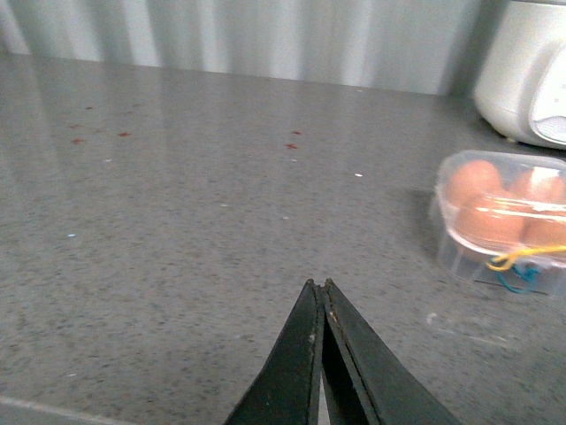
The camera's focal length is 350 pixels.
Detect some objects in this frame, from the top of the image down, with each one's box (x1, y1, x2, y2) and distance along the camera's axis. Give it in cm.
- white appliance: [473, 0, 566, 149], 44.9 cm
- clear plastic container: [430, 151, 566, 296], 23.5 cm
- orange round fruit: [445, 160, 501, 207], 26.7 cm
- orange round fruit: [509, 167, 564, 203], 26.9 cm
- orange round fruit: [455, 196, 524, 251], 23.6 cm
- orange round fruit: [523, 218, 566, 258], 23.1 cm

